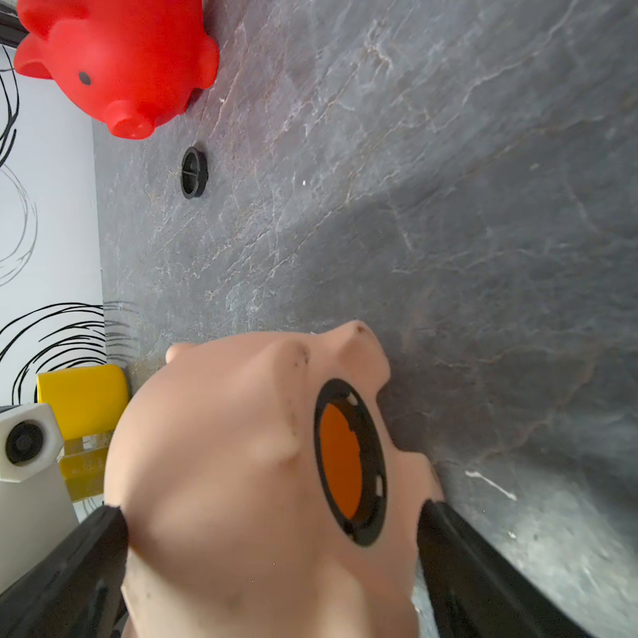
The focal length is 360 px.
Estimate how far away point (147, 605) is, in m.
0.086
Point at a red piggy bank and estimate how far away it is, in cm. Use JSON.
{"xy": [125, 54], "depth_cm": 20.4}
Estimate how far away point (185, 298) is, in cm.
30.8
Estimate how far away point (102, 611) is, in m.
0.087
